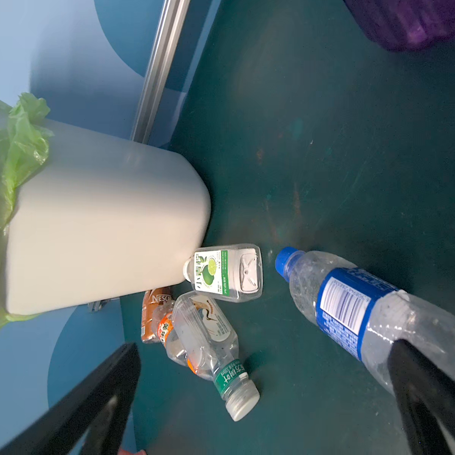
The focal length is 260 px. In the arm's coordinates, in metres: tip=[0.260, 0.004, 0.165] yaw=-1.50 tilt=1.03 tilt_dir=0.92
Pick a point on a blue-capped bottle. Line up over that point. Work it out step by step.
Blue-capped bottle: at (362, 310)
Where the gripper would land: (385, 310)
Error right in the picture ≈ -0.014 m
Error up in the picture ≈ -0.002 m
Picture right, in the arm's axes = (cos(yaw), sin(yaw)) = (cos(-1.50), sin(-1.50)) = (0.071, -0.997)
Picture up, in the arm's axes = (-sin(yaw), cos(yaw)) = (0.997, 0.071)
Move = error right × picture right + error up × picture up = -0.014 × (0.071, -0.997) + (-0.002) × (0.997, 0.071) = (-0.003, 0.014) m
New position = tip + move = (0.260, 0.004) + (-0.003, 0.014) = (0.257, 0.018) m
Length of the move = √((-0.003)² + 0.014²) = 0.014 m
Lined up to begin with (within 0.02 m)? 0.014 < 0.02, so yes
